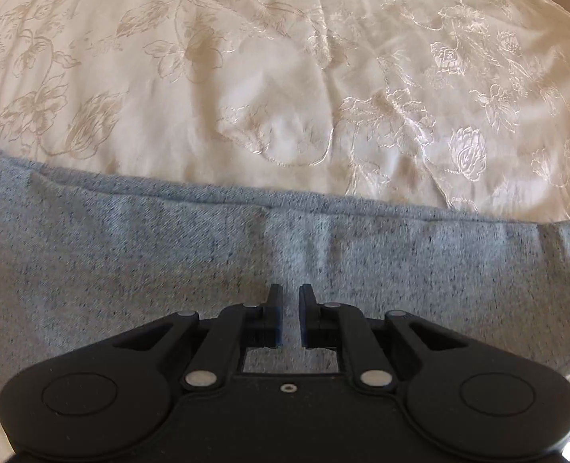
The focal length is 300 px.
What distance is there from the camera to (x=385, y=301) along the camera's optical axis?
0.596 feet

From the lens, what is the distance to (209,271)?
17.4cm

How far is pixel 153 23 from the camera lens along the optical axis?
21.0 cm

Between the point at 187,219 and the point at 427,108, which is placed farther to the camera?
the point at 427,108

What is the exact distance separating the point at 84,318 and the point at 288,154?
18.2 centimetres

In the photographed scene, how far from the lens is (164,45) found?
206mm

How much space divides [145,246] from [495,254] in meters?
0.263

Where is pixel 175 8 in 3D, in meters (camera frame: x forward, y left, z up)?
(0.218, 0.111, 0.220)

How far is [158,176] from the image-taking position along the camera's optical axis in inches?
7.32

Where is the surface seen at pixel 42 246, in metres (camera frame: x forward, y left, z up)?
(0.161, 0.177, -0.012)

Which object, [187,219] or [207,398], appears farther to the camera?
[187,219]

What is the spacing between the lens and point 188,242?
6.90 inches

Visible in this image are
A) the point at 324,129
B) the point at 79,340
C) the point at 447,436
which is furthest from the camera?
the point at 324,129

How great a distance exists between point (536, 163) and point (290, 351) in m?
0.335

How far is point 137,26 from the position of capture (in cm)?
20.7

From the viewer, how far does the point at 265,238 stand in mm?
180

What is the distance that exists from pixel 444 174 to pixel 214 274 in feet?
0.643

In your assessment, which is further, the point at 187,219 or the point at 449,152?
the point at 449,152

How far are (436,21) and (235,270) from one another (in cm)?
38.0

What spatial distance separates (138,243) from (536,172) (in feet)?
1.288

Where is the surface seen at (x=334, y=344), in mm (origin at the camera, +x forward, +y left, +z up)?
(99, -17, -41)

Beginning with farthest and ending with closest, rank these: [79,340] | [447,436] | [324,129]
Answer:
[324,129] → [79,340] → [447,436]

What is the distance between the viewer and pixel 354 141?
8.34 inches
